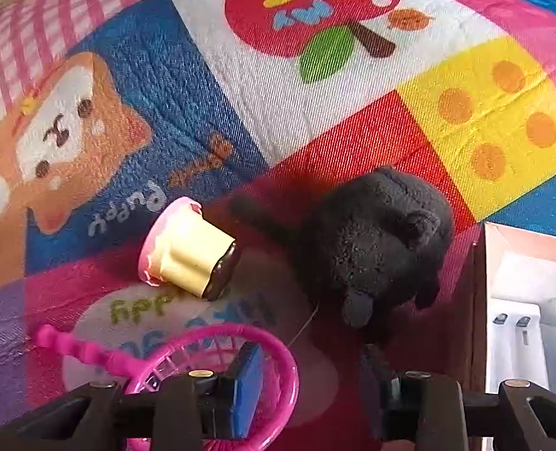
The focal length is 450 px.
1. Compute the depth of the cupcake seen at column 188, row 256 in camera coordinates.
23.9 cm
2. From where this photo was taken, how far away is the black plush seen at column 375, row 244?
20.8 cm
